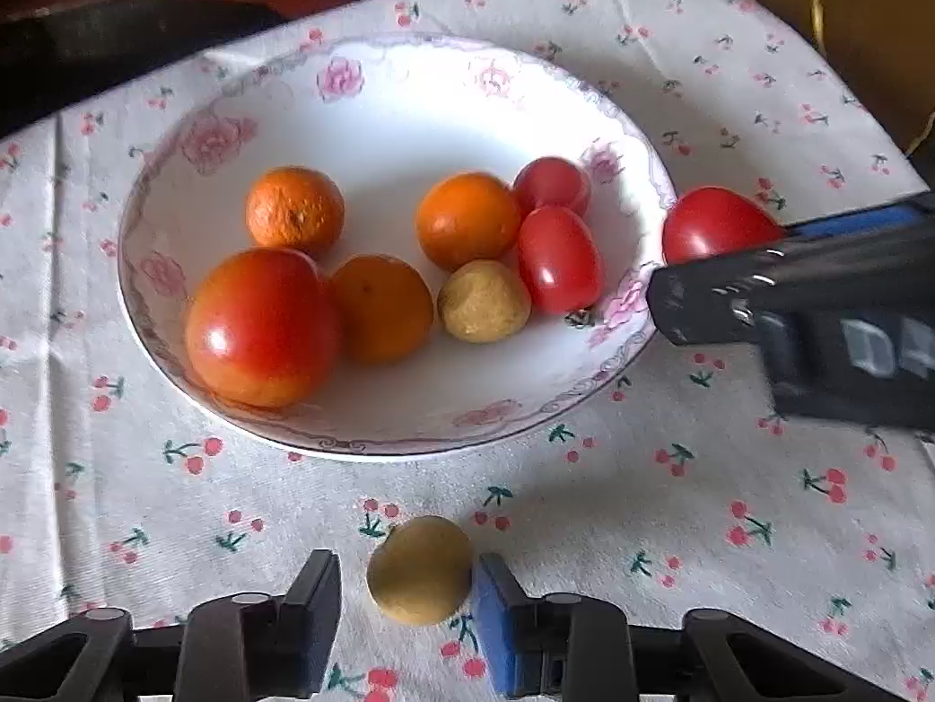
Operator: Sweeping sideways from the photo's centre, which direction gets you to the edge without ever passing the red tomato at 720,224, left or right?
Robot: Left
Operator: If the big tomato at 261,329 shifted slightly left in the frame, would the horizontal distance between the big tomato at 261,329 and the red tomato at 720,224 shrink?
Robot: No
